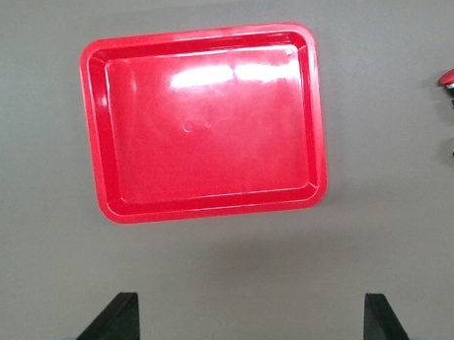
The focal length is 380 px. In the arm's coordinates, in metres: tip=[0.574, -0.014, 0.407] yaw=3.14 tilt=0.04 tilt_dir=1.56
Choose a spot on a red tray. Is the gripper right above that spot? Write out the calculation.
Red tray: at (204, 118)
Where the gripper would land: (270, 164)
Offset right in the picture: about -0.095 m
Offset up in the picture: about 0.071 m
Picture right, in the arm's axes = (cos(yaw), sin(yaw)) = (cos(3.14), sin(3.14)) = (-1.000, 0.002)
Picture up, in the arm's axes = (-sin(yaw), cos(yaw)) = (-0.002, -1.000)
Move = offset right * picture right + offset up * picture up = -0.095 * (-1.000, 0.002) + 0.071 * (-0.002, -1.000) = (0.095, -0.071) m
Target = tip + move = (0.574, -0.014) + (0.095, -0.071) = (0.669, -0.085) m
Distance to move = sqrt(0.095^2 + (-0.071)^2) = 0.119 m
Lined up (within 0.02 m)? 0.119 >= 0.02, so no
